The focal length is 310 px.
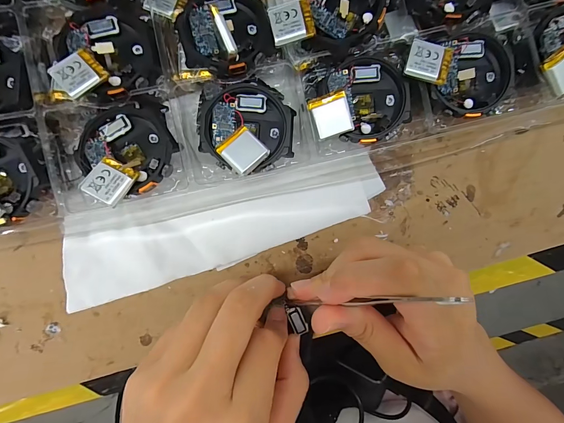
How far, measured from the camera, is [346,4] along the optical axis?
0.17 meters

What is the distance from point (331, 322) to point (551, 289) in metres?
1.39

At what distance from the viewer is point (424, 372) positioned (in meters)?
0.14

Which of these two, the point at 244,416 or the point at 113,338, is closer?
the point at 244,416

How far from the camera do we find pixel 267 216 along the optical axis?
20.4 centimetres

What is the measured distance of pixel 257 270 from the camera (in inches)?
8.09

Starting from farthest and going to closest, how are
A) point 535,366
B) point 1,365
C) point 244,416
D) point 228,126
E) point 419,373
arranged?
point 535,366
point 1,365
point 228,126
point 419,373
point 244,416

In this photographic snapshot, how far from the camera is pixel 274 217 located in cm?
20.5

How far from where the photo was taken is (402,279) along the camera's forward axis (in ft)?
0.38

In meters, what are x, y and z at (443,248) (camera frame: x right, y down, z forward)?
(0.110, 0.026, 0.204)

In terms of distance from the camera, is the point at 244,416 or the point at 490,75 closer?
the point at 244,416

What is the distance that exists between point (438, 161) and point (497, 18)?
0.09m

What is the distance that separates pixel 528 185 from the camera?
0.21 meters

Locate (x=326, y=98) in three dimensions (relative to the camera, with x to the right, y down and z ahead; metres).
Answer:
(0.025, -0.063, 0.172)

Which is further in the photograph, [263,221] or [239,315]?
[263,221]

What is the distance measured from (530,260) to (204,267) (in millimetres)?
223

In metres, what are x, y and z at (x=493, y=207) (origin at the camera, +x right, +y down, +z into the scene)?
(0.147, -0.003, 0.206)

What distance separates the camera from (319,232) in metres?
0.21

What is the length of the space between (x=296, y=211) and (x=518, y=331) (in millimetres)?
1161

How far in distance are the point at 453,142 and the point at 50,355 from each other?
301 millimetres

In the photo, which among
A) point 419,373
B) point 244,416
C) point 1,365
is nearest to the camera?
point 244,416

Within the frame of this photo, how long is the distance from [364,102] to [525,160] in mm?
127

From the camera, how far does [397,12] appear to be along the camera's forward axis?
195 mm
